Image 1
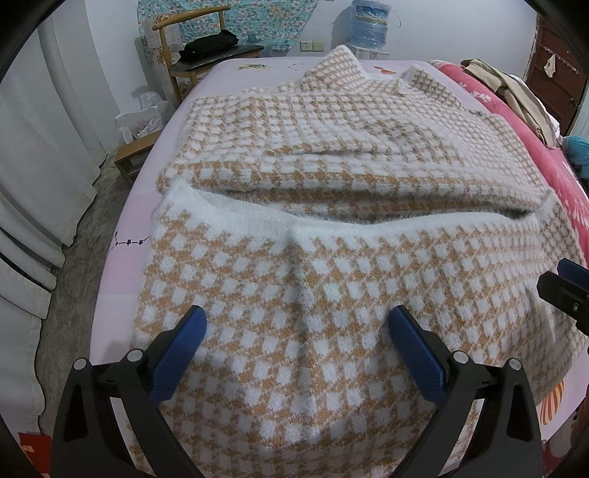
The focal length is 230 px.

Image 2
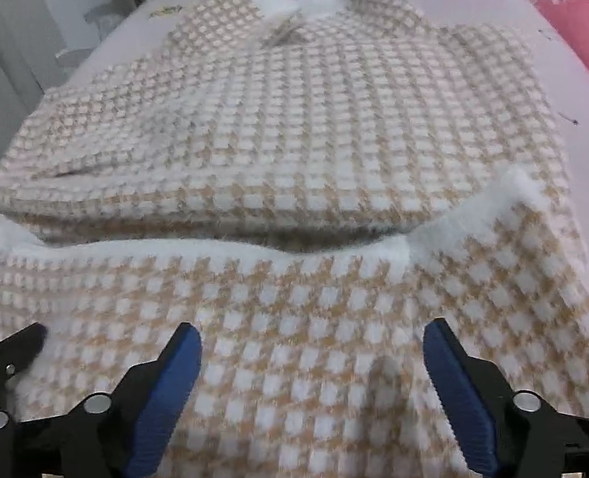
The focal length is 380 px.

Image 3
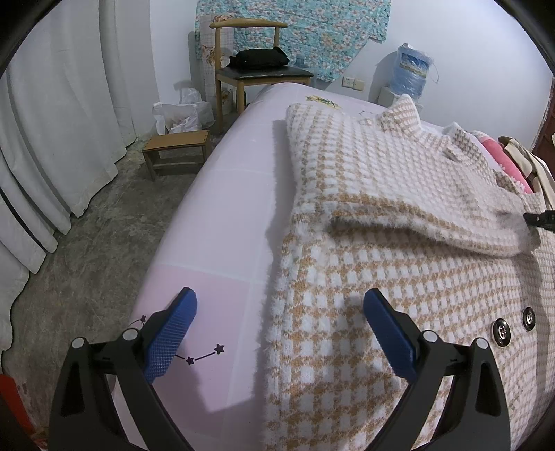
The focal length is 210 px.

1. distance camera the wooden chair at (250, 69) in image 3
about 76.5 centimeters
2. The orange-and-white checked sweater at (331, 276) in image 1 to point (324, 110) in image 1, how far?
about 15.7 centimeters
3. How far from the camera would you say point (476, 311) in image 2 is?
about 12.2 centimeters
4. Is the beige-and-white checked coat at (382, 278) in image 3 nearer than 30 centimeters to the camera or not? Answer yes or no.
yes
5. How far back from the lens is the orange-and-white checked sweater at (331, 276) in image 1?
about 10.4 centimeters
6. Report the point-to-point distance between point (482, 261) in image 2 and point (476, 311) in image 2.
about 1.9 centimeters
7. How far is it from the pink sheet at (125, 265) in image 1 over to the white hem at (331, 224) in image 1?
about 15.2 centimeters
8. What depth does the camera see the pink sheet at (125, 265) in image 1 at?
about 13.8 centimeters
